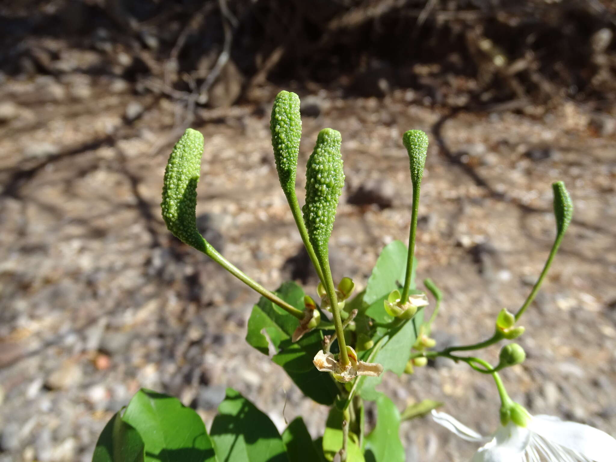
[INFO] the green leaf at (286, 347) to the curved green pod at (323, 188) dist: 5.8 centimeters.
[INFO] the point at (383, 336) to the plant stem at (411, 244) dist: 2.8 centimeters.
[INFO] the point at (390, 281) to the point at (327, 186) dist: 7.2 centimeters.
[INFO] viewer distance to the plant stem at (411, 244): 14.2 centimeters.
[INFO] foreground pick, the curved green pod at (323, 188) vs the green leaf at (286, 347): The curved green pod.
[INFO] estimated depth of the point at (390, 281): 18.3 centimeters.
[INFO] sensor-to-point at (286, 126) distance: 12.0 centimeters.
